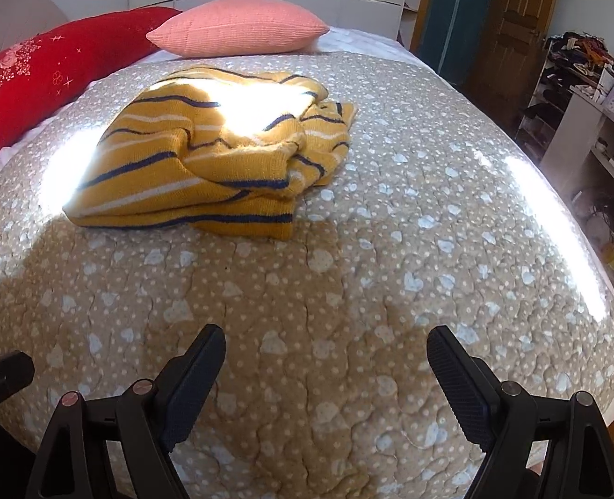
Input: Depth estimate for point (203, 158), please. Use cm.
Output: It's about 16.2 cm away.
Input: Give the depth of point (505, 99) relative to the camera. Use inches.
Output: Close to 72.0 in.
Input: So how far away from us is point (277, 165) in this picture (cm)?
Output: Its depth is about 14.7 cm.
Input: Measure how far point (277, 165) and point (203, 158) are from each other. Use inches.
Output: Best guess: 2.1 in.
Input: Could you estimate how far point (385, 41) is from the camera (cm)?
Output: Looks like 92.1 cm.
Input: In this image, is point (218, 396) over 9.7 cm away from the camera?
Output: Yes
